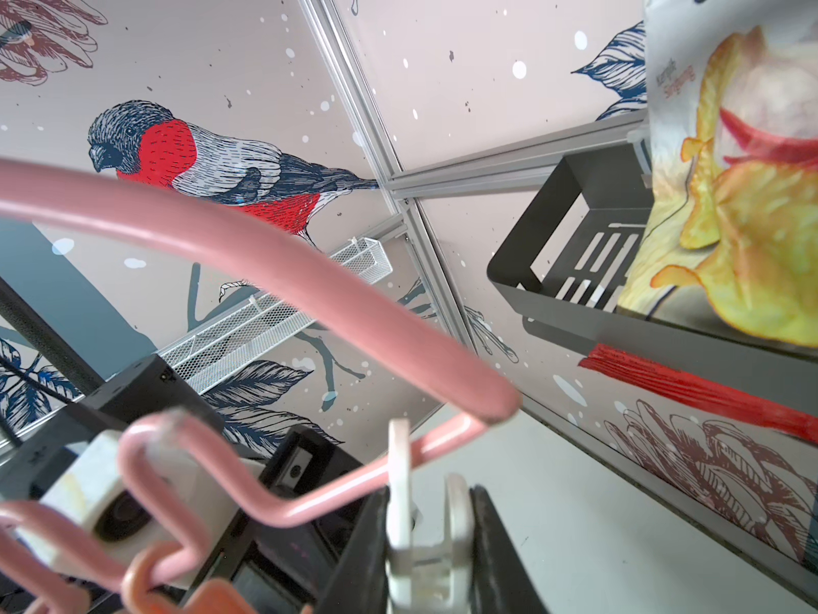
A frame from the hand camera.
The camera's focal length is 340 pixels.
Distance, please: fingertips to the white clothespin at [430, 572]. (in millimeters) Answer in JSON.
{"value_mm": 20}
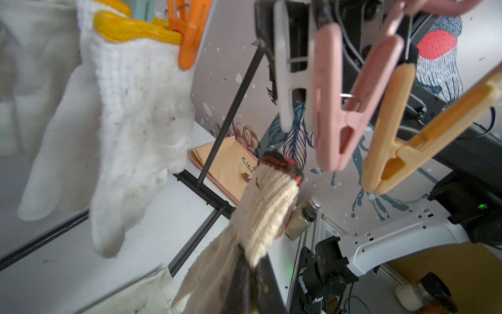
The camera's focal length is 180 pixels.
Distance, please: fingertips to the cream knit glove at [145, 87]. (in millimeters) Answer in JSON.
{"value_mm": 114}
